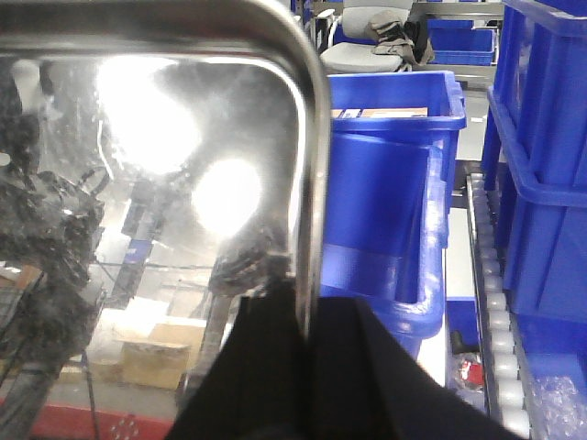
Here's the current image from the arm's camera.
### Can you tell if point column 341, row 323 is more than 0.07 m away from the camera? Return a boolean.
true

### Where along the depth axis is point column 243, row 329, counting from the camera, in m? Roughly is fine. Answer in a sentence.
Seen from the camera, point column 243, row 329 lies at a depth of 0.10 m.

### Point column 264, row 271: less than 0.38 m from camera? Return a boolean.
true

